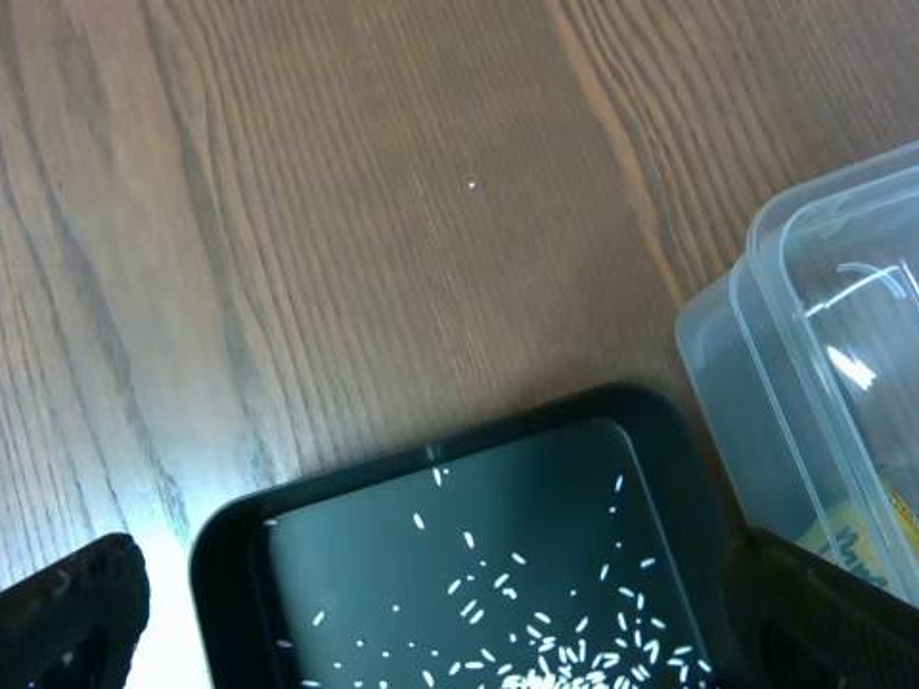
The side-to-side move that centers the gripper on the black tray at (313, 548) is 2 inches left.
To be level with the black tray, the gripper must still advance 5 inches.
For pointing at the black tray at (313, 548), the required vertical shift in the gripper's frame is down.
